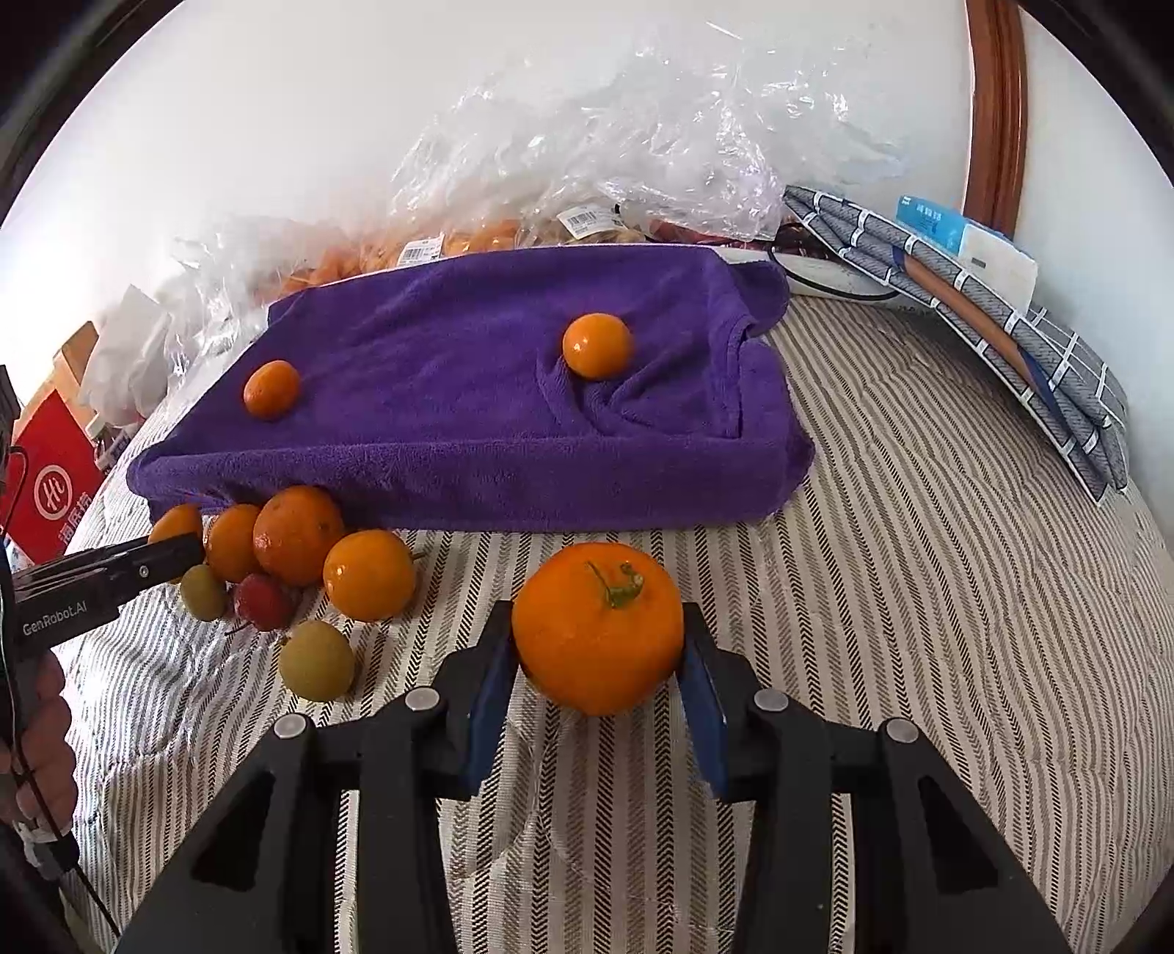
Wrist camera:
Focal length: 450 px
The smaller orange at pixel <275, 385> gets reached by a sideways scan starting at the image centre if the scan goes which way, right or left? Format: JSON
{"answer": "left"}
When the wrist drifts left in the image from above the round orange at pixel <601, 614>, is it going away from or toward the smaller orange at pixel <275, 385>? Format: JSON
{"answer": "toward"}
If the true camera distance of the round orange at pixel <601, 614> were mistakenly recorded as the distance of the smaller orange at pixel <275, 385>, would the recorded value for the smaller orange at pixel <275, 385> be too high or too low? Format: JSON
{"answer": "too low"}
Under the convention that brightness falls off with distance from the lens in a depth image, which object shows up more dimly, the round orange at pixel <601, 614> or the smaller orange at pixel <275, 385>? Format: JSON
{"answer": "the smaller orange"}
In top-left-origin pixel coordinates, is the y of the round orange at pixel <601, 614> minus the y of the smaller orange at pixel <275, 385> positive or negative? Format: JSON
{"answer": "positive"}
